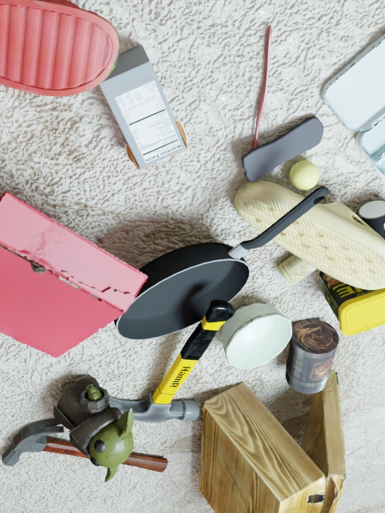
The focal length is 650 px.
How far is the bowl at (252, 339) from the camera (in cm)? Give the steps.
Opposite edges: (220, 335), (291, 335)
True span ≈ 11.4 cm
Span in the image = 291 - 220 = 71 px
Distance = focal length · true span / span in the image = 650 · 11.4 / 71 = 104.4 cm
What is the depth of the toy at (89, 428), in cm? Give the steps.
Opposite edges: (64, 384), (129, 456)
True span ≈ 15.3 cm
Span in the image = √((129 - 64)² + (456 - 384)²) = 97 px
Distance = focal length · true span / span in the image = 650 · 15.3 / 97 = 102.5 cm
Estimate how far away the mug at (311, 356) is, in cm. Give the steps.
Opposite edges: (317, 317), (305, 394)
True span ≈ 13.3 cm
Span in the image = √((317 - 305)² + (394 - 317)²) = 78 px
Distance = focal length · true span / span in the image = 650 · 13.3 / 78 = 110.8 cm
